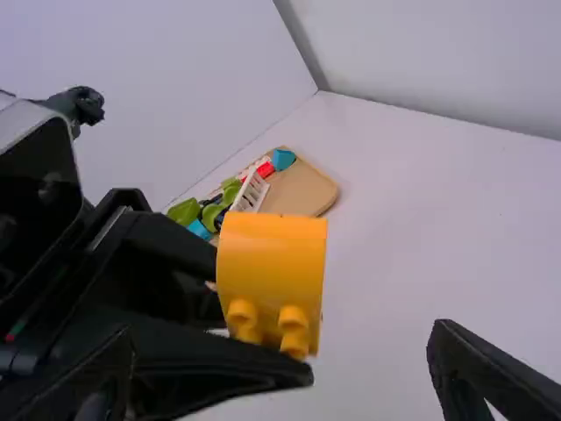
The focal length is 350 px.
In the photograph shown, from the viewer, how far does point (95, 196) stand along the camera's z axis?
28.99 inches

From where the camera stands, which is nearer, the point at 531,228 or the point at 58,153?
the point at 58,153

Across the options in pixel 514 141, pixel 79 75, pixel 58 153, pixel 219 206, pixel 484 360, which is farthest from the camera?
pixel 79 75

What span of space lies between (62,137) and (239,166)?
0.649 meters

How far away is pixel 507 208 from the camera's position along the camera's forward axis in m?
0.331

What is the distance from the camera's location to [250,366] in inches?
4.29

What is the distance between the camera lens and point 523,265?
28.4cm

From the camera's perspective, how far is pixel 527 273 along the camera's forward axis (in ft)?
0.912

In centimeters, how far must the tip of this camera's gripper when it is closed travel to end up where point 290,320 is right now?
0.7

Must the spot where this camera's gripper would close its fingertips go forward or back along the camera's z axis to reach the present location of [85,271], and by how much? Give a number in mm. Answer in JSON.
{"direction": "forward", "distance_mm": 28}

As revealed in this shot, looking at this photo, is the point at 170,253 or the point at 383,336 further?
the point at 383,336

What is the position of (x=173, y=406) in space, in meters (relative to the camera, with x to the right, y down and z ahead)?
(-0.041, 0.073, 0.129)

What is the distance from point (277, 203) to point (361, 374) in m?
0.313

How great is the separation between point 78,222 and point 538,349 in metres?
0.295

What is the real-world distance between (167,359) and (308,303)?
4.7cm

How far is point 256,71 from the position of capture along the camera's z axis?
2.483ft

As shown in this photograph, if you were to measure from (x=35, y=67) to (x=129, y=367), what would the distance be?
721mm

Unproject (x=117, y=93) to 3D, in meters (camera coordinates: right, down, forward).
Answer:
(-0.323, -0.239, 0.674)

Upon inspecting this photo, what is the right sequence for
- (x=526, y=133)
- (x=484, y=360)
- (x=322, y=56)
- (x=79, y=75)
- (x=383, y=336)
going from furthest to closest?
(x=322, y=56) → (x=79, y=75) → (x=526, y=133) → (x=383, y=336) → (x=484, y=360)

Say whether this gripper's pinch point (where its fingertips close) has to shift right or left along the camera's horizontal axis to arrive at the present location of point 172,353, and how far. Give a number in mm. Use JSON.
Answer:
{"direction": "left", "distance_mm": 35}

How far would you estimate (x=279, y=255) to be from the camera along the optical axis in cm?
9.9

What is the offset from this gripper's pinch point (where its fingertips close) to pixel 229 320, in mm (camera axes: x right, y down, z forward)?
(-17, -2, 12)

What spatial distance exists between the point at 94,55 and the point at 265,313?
0.711 m

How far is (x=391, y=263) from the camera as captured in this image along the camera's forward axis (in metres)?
0.355

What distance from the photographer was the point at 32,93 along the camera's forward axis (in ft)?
2.033

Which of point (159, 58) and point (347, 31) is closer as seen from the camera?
point (347, 31)

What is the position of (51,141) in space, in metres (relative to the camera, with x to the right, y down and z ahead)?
(-0.069, -0.022, 0.102)
